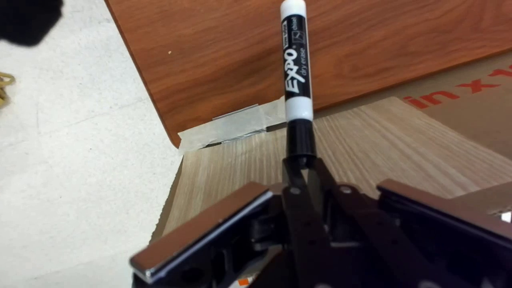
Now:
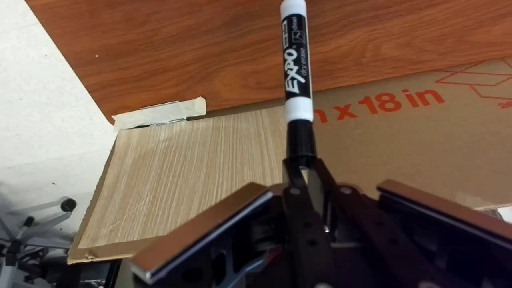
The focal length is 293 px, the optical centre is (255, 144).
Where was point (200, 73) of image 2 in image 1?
hidden
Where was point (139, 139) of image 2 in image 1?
[211, 157]
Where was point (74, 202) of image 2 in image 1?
out of view
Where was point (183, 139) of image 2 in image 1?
[267, 147]
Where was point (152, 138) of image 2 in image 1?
[227, 153]
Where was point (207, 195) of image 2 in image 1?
hidden
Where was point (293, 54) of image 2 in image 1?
moved
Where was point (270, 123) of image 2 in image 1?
[377, 114]
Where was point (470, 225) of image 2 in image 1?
on the gripper
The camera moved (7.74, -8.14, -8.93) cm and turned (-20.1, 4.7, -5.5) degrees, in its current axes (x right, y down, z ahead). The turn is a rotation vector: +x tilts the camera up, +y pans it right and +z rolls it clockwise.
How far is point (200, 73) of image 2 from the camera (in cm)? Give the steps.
In image 1: hidden, so can't triangulate
Depth by eye ~ 31.4 cm
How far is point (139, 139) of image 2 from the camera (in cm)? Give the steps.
In image 1: (211, 157)
Lens distortion: small
Corrected for the turn = (211, 157) rotated by (20.1, -4.7, 5.5) degrees = (187, 45)
Parallax in y = 45 - 139 = -94 px
Pixels from centre = 45 - 144 = -99 px
Depth = (focal length * move down - pixels from centre * move ahead) / parallax = (293 * (-8.14) - (-99) * (-8.93)) / (-94) = (-2385.02 - 884.07) / (-94) = -3269.09 / (-94) = 34.8 cm
